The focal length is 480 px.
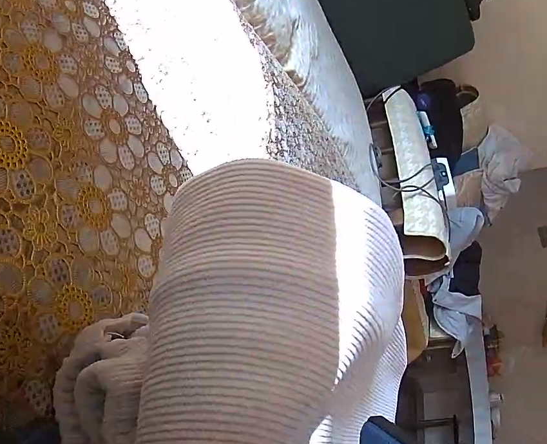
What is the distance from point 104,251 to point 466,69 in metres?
1.853

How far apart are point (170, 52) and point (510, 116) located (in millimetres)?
2010

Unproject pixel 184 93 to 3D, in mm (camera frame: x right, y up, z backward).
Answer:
(-51, 77, -278)

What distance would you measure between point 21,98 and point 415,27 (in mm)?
1490

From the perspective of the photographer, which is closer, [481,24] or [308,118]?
[308,118]

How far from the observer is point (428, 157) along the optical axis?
142.3 cm

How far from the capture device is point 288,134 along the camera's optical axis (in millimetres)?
464

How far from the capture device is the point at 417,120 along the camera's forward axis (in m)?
1.507

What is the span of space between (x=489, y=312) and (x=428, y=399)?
1064mm

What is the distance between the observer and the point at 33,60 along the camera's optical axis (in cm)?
16.5

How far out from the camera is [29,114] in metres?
0.159

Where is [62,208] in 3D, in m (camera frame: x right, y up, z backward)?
(-0.076, 0.007, -0.165)

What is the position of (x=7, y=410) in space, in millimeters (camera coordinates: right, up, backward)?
(-79, -54, -121)

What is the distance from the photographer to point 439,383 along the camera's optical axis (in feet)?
12.603

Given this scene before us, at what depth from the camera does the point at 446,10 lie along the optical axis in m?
1.385

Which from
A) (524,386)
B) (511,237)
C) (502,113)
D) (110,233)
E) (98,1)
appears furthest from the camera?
(524,386)

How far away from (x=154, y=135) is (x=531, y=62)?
1.913 m

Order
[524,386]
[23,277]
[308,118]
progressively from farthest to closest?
[524,386] > [308,118] > [23,277]

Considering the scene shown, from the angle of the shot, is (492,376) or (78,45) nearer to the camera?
(78,45)

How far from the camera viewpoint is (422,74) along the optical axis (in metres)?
1.563

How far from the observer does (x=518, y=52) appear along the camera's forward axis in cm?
163.9

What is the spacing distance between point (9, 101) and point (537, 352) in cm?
468.1

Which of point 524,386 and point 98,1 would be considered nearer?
point 98,1
